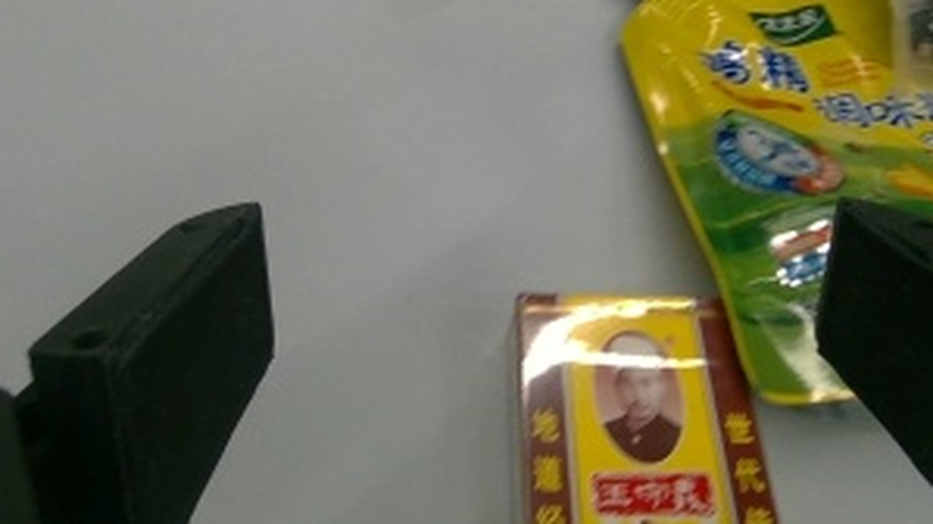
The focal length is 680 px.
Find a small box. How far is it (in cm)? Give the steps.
Position in the image: (647, 488)
Edges: (522, 431), (756, 431)
Size in pixels = 756 - 522 = 234 px
Physical size ≈ 5.7 cm
Depth = focal length · physical size / size in pixels = 680 · 5.7 / 234 = 16.6 cm
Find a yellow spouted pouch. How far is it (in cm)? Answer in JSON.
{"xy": [794, 126], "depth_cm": 23.0}
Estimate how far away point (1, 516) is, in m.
0.049
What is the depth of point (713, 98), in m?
0.229
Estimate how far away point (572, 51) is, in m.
0.265
